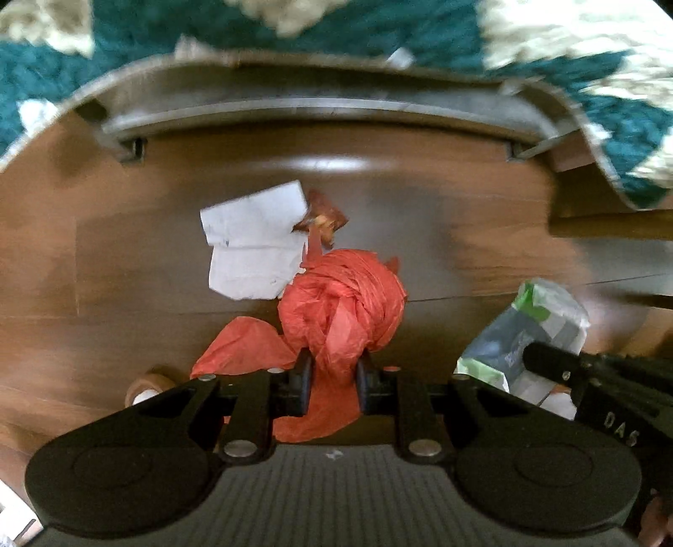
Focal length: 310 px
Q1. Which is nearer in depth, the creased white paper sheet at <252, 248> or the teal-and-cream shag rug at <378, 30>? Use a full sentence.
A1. Looking at the creased white paper sheet at <252, 248> and the teal-and-cream shag rug at <378, 30>, what sits nearer the lens is the teal-and-cream shag rug.

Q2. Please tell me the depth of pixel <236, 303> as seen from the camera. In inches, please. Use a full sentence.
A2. Looking through the camera, pixel <236, 303> is about 14.7 inches away.

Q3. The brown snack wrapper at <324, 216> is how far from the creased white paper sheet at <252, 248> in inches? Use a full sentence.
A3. The real-world distance between the creased white paper sheet at <252, 248> and the brown snack wrapper at <324, 216> is approximately 3.7 inches.

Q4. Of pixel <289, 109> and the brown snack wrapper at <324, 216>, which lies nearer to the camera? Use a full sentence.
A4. In this photo, of pixel <289, 109> and the brown snack wrapper at <324, 216>, the one closer to the camera is pixel <289, 109>.

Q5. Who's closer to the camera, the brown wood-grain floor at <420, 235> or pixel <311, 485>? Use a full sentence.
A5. Out of the brown wood-grain floor at <420, 235> and pixel <311, 485>, closest to the camera is pixel <311, 485>.

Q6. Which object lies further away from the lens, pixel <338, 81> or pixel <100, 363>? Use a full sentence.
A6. Between pixel <338, 81> and pixel <100, 363>, the greater distance from the camera belongs to pixel <100, 363>.

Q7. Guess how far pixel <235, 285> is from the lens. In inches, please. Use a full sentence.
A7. Judging by eye, pixel <235, 285> is 14.4 inches from the camera.

